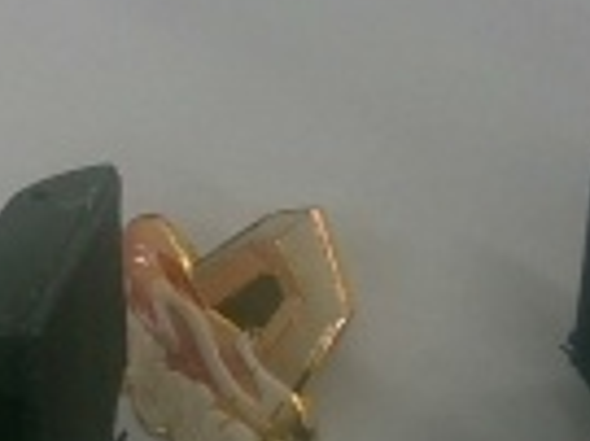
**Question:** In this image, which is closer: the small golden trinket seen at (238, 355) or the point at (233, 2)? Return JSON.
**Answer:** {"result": "small golden trinket seen at (238, 355)"}

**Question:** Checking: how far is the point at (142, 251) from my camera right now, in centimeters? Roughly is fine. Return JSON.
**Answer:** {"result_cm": 11}

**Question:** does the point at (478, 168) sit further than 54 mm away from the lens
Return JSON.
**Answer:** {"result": true}

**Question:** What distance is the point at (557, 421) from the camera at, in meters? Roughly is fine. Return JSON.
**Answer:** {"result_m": 0.11}

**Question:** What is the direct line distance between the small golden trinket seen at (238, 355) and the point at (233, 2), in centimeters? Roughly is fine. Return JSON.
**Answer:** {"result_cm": 6}

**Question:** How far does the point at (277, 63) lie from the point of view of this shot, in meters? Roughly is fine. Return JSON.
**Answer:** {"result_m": 0.14}

